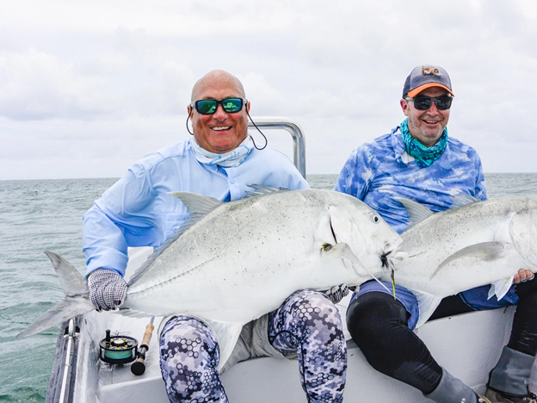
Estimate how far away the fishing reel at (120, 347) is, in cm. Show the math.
Edges: (99, 346), (137, 346)
Real span ≈ 18.2 cm
Span in the image = 137 − 99 = 38 px
Focal length ≈ 500 px
Depth = focal length × real span ÷ span in the image = 500 × 18.2 ÷ 38 = 239.5 cm
